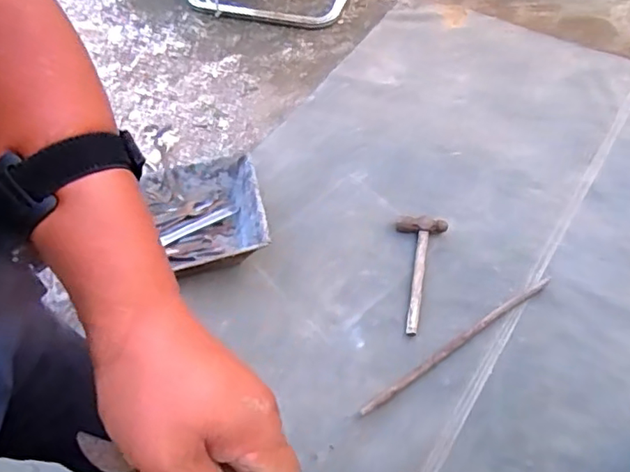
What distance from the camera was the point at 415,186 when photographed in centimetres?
144.1

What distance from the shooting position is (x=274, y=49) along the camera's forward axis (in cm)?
180.1

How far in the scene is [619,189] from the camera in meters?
1.36

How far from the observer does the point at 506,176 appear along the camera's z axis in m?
1.43

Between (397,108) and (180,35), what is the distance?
2.662ft

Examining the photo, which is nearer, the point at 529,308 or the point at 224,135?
the point at 529,308

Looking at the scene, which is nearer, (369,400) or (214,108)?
(369,400)

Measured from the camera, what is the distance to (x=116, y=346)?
0.27 meters

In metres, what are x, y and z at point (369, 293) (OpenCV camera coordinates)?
(0.129, 0.134, 1.286)

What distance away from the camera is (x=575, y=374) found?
1144 mm

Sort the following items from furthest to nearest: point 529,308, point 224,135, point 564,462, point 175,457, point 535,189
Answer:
point 224,135 → point 535,189 → point 529,308 → point 564,462 → point 175,457

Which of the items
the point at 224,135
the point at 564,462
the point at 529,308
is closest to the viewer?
the point at 564,462

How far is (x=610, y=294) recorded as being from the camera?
3.969 feet

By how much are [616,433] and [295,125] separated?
109.7 centimetres

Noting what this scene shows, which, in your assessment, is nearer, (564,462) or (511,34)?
(564,462)

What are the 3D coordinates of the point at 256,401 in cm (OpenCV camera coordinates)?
(-2.9, 8.3, 28.1)

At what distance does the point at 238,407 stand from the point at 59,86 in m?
0.18

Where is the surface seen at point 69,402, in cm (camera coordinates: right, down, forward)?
(-24.8, 16.9, 58.0)

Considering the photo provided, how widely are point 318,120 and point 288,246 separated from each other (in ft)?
1.32

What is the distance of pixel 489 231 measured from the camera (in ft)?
4.40

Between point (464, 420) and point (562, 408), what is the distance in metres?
0.21

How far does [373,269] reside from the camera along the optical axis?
1.32m

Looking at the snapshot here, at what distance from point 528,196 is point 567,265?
215 millimetres
